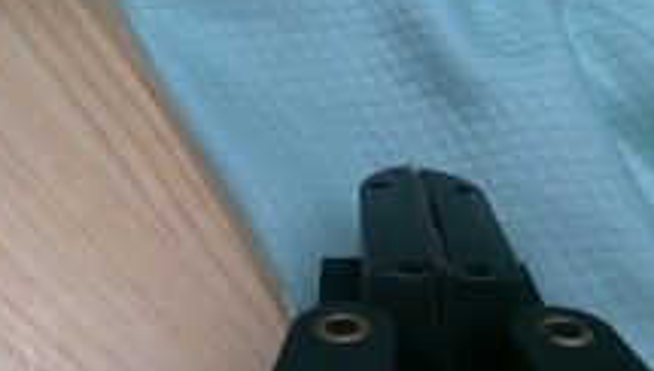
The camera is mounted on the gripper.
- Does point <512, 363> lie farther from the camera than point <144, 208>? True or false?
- False.
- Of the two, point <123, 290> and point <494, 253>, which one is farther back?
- Point <123, 290>.
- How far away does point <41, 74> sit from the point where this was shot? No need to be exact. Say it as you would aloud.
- Thirteen centimetres.
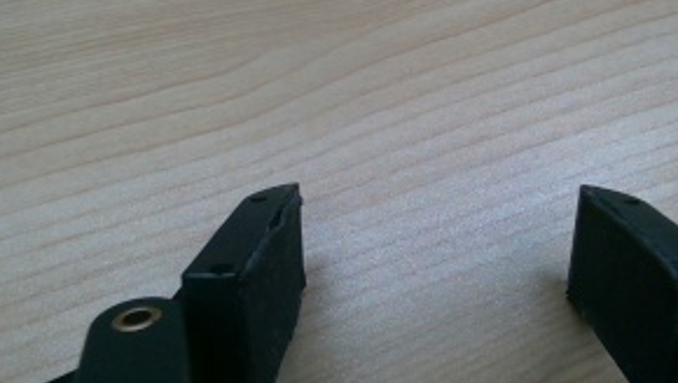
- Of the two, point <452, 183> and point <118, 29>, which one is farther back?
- Point <118, 29>.
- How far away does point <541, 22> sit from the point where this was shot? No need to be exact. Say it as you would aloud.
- Fourteen centimetres.
